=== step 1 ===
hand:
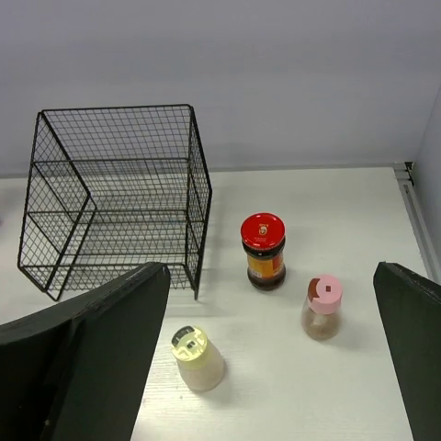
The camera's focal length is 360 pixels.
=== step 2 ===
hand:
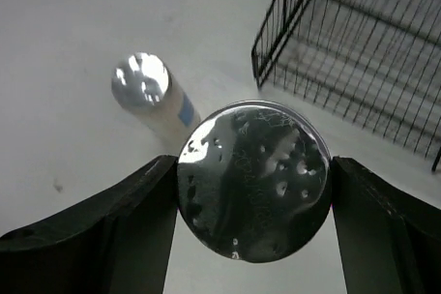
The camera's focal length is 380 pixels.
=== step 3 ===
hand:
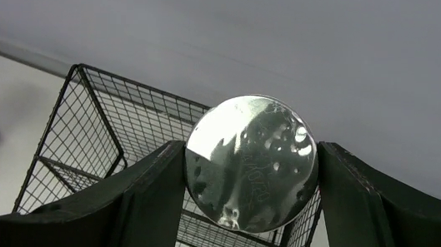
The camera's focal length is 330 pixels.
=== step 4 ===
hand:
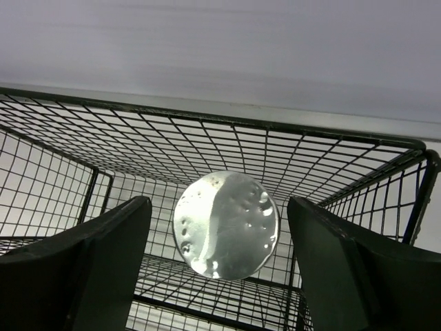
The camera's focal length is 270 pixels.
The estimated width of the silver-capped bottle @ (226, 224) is 5.5 centimetres.
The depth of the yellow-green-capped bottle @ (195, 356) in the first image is 44.5 centimetres.
